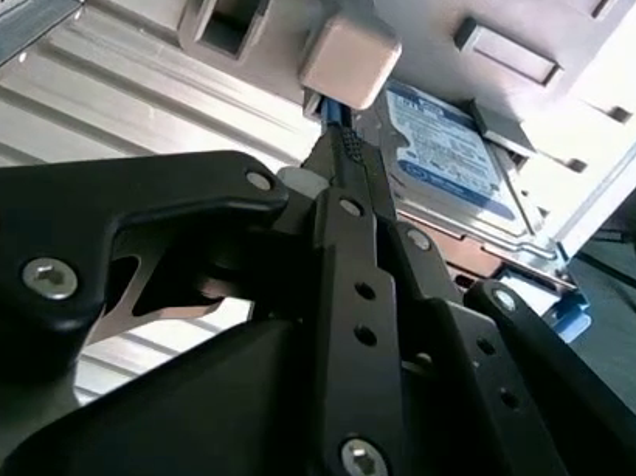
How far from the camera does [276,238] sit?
0.111 metres

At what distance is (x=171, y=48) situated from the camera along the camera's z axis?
1.149ft

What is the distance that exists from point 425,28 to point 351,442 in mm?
307

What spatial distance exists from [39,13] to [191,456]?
0.287 meters

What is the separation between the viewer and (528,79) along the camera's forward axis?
0.341 m

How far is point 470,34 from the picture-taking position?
0.326 m

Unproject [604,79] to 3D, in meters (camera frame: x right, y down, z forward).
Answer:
(0.168, -0.093, 0.359)

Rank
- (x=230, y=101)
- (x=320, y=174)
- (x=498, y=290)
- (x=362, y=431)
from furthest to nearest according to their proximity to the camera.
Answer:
1. (x=230, y=101)
2. (x=320, y=174)
3. (x=498, y=290)
4. (x=362, y=431)

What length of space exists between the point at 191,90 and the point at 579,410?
12.36 inches

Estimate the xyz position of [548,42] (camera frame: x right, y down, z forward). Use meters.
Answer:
(0.128, -0.109, 0.337)

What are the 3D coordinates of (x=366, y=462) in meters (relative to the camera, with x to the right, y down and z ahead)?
(0.005, 0.024, 0.067)

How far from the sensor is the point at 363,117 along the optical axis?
28.2 centimetres

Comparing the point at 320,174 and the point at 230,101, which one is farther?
the point at 230,101

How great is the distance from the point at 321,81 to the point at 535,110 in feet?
0.656

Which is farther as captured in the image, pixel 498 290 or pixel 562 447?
pixel 498 290

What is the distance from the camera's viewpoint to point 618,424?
0.310ft

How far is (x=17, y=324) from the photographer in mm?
68

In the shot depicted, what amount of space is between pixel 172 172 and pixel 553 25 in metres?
0.295

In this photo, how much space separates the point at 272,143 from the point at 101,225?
307 mm

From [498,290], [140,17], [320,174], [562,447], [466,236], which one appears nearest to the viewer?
[562,447]

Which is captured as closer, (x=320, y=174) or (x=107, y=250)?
(x=107, y=250)

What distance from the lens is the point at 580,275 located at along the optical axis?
1.494 meters

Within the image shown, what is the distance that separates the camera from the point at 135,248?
0.305 ft
